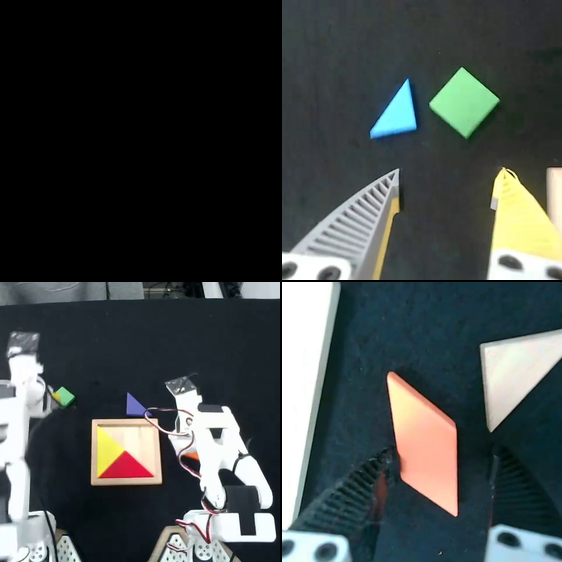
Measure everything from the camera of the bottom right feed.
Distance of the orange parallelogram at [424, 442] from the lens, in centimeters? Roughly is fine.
Maybe 11 centimeters.

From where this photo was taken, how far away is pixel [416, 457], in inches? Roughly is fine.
About 5 inches from the camera.

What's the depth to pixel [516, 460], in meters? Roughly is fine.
I'd estimate 0.11 meters.

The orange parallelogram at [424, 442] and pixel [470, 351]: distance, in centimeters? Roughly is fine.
Straight line: 4 centimeters.

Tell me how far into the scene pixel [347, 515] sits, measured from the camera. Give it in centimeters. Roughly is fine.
It's 9 centimeters away.

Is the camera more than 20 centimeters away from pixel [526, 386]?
No

